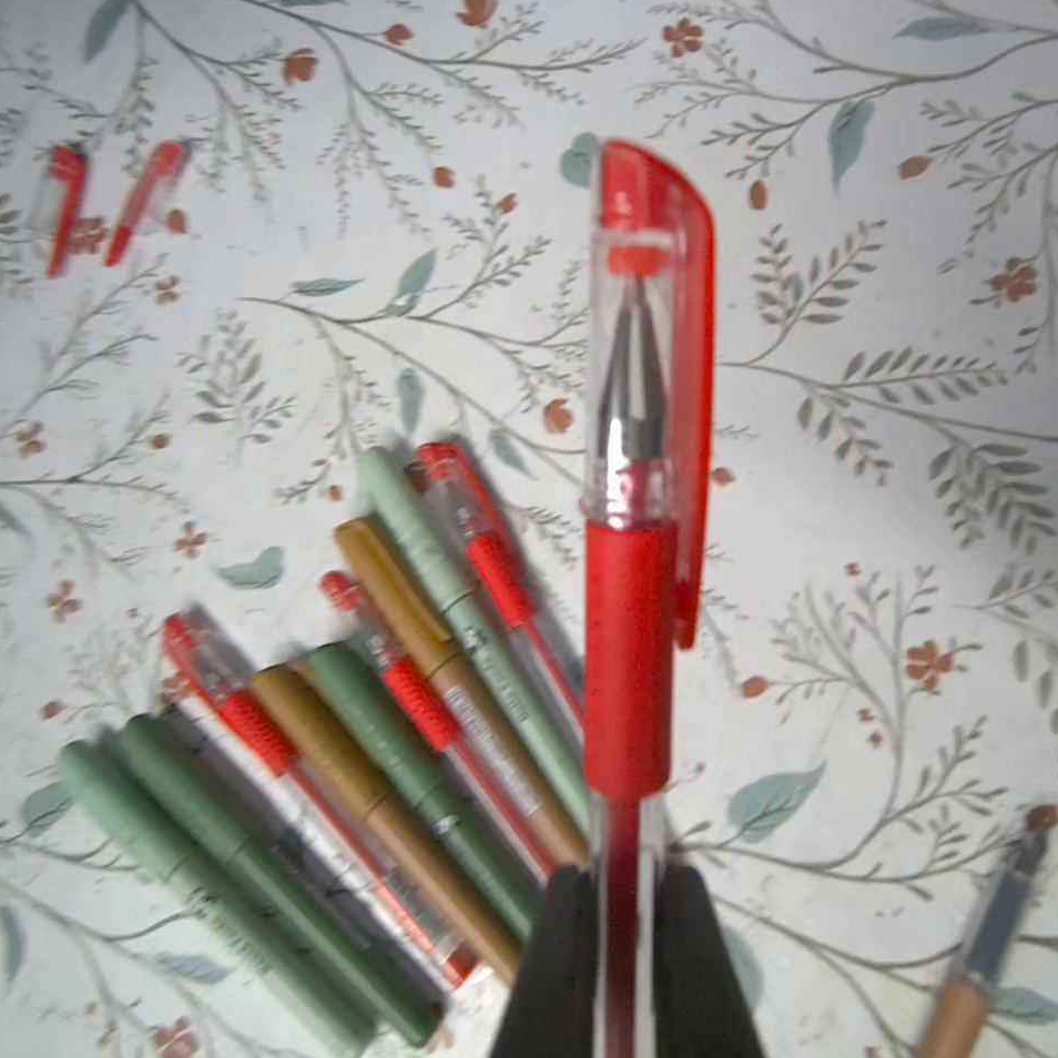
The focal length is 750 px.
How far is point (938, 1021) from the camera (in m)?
0.199
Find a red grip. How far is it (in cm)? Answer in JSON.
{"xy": [629, 698], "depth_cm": 8.0}
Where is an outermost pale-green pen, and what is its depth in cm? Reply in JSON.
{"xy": [104, 790], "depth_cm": 24.7}
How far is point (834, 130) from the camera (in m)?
0.250
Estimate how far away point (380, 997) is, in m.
0.223
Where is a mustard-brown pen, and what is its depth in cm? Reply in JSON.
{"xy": [370, 553], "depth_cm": 24.2}
